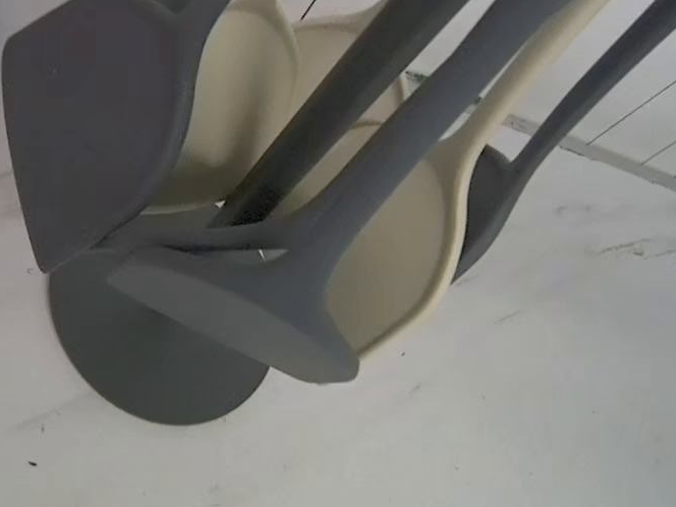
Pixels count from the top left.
Operator: distance from camera to the point at x=79, y=375?
Robot: 32.7 centimeters
Operator: Could you check which is nearer to the camera, the point at x=383, y=483 or the point at x=649, y=166?
Robot: the point at x=383, y=483
Operator: Looking at this photo, would you say the point at x=622, y=178 is nearer to the camera than the point at x=509, y=485?
Robot: no
Operator: Depth of the point at x=141, y=438 from the viewer?
Robot: 33.5 centimeters
Operator: I want to know how far the point at x=416, y=401 is from the camera.
Robot: 45.4 centimeters
Operator: Roughly how far is the point at x=383, y=483 from the point at x=622, y=178 in the actual scene?
Robot: 43.1 centimeters
